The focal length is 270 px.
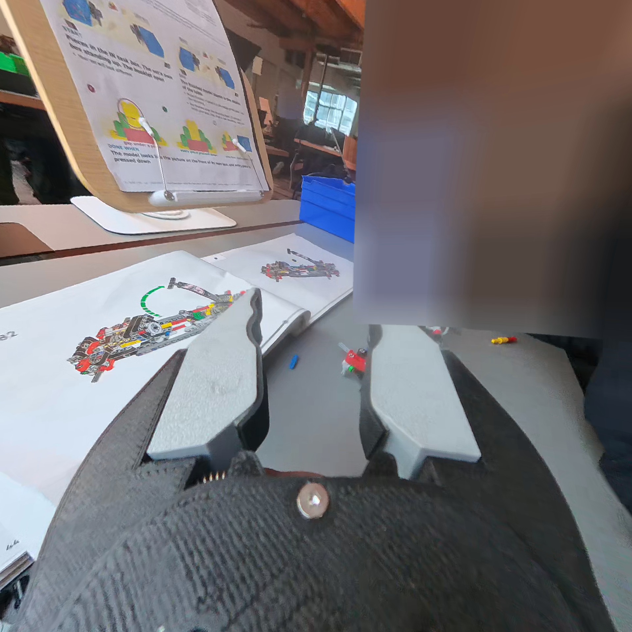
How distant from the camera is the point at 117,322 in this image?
0.740 feet

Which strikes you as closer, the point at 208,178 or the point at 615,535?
the point at 615,535

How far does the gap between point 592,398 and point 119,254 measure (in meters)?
0.564

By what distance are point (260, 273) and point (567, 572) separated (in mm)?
369

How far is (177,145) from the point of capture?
363mm

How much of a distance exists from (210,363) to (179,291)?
0.737 ft

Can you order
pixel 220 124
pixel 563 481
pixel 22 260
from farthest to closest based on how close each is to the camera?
pixel 220 124, pixel 22 260, pixel 563 481

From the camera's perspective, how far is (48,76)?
9.94 inches

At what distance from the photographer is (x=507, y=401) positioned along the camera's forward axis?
0.946 feet

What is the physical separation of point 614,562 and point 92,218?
25.62 inches

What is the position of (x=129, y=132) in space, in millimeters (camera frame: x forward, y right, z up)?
(311, -219, 216)

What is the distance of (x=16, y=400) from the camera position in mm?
159

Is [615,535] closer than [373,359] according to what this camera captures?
No

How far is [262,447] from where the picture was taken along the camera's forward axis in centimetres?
18.1

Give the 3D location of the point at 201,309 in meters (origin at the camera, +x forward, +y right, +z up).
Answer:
(0.257, -0.111, 0.007)

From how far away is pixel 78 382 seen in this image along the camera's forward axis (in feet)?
0.574

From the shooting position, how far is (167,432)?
65 mm

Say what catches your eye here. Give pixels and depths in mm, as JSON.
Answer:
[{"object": "open instruction booklet", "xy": [85, 342], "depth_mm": 202}, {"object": "small blue pin", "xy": [293, 361], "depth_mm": 251}, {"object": "grey table", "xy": [307, 410], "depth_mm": 215}]
